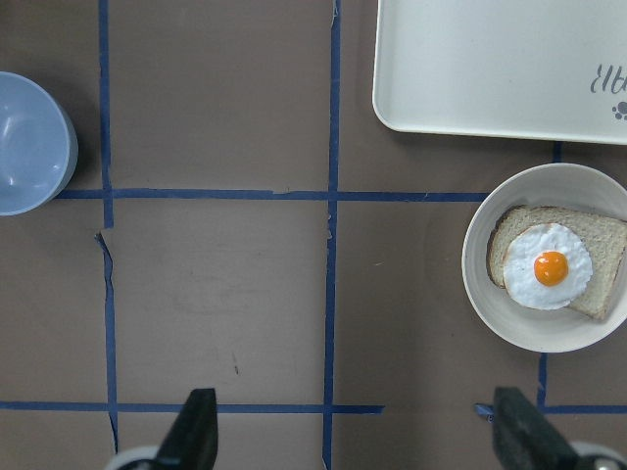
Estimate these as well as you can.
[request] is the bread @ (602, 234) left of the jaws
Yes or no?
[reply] No
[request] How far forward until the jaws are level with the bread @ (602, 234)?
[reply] 32.1 cm
